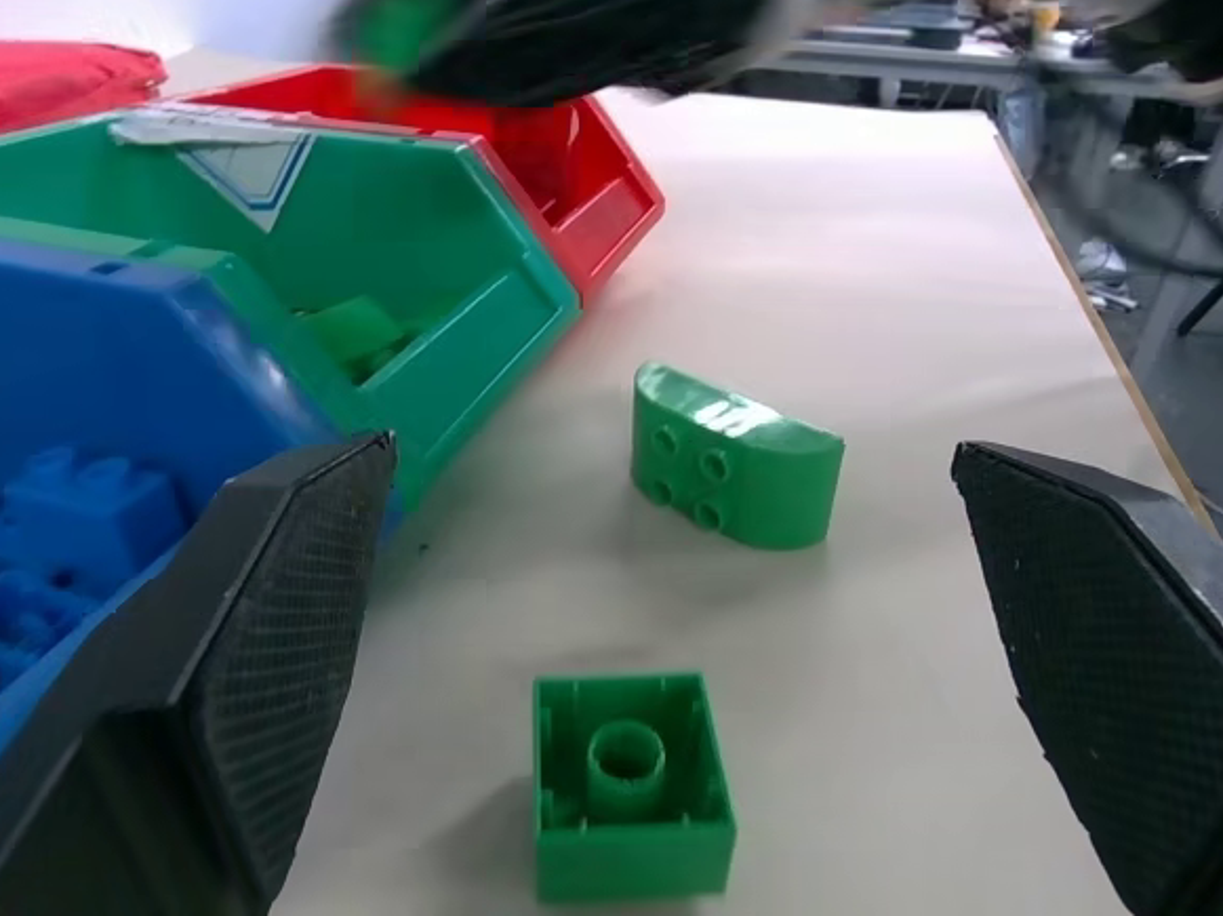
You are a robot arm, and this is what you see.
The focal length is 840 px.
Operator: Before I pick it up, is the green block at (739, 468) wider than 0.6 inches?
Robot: yes
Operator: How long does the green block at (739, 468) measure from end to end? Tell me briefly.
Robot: It's 2.2 inches long.
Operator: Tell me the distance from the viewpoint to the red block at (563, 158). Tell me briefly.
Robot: It's roughly 13.1 inches from the lens.
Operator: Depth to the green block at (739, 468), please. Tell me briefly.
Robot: Looks like 8.2 inches.
